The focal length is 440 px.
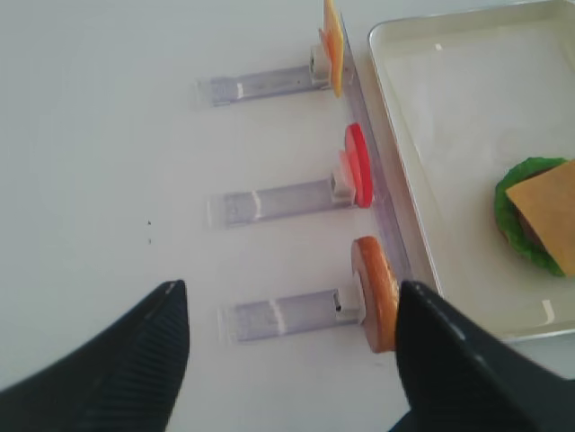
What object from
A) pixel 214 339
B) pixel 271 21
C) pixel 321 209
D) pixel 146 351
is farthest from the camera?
pixel 271 21

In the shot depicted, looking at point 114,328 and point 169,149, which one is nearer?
point 114,328

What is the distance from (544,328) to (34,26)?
65.7cm

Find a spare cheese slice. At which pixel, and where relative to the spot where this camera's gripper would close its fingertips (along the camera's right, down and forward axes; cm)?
(332, 40), offset (4.3, -18.4, 32.1)

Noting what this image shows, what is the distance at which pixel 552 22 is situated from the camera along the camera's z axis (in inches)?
20.70

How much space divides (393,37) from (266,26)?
155mm

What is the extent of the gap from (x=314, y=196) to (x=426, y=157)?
12.6cm

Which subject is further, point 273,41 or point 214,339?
point 273,41

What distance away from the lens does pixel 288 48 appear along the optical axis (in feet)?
1.738

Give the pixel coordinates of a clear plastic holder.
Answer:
(283,315)

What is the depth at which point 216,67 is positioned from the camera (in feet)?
1.715

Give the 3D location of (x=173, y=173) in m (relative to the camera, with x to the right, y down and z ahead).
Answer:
(-0.122, -0.025, 0.468)

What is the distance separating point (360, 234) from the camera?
0.434 m

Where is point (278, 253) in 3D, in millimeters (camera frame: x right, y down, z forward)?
(-10, 55, 428)

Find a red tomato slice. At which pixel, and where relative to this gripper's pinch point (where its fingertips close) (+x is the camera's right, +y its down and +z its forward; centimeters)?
(359, 164), offset (6.1, -5.7, 26.5)

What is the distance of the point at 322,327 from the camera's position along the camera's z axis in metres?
0.398

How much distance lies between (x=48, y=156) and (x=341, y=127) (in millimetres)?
319

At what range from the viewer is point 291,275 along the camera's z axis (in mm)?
419

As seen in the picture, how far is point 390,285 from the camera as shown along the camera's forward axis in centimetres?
31.6

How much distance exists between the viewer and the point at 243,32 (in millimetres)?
542
